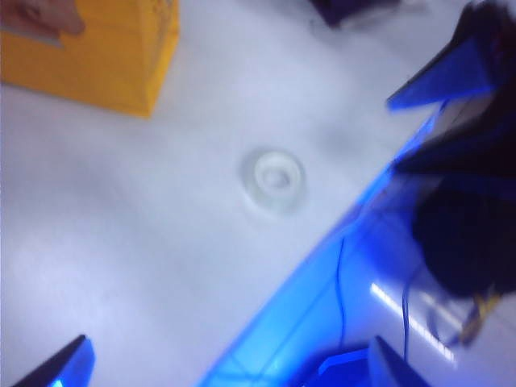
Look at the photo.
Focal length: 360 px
What left-right and up-down translation of the end effector aligns it with the yellow paper bag located at 101,52, leaving depth alone? (in cm) 10.2 cm left and 4.3 cm up, then it's aligned.
Give the along-axis distance from the fingertip plane to the yellow paper bag located at 101,52. (in cm) About 19.5 cm along the axis.
